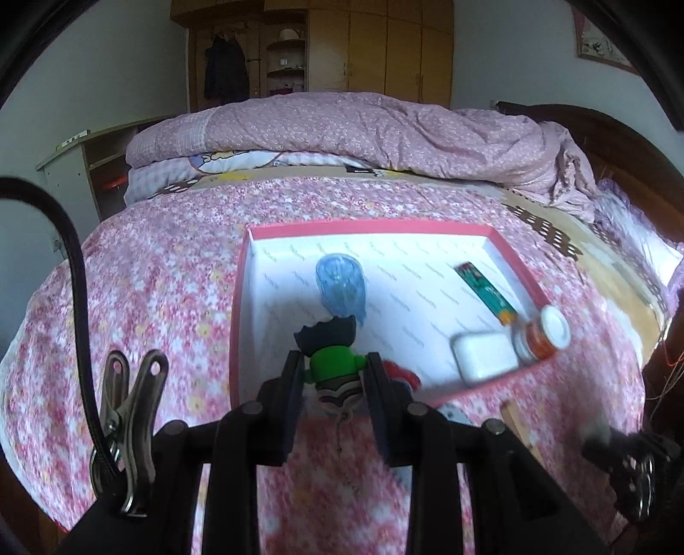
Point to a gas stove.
No gas stove visible
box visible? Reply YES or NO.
YES
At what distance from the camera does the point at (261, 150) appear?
61.4 cm
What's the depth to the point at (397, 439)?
7.0 cm
